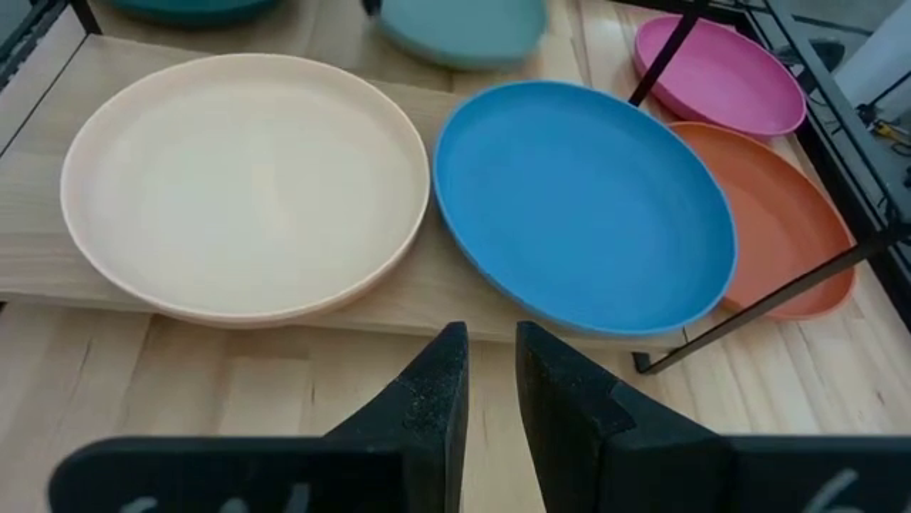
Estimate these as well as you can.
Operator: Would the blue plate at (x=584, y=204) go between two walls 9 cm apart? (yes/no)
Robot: no
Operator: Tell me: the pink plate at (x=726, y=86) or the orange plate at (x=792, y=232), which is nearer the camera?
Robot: orange plate
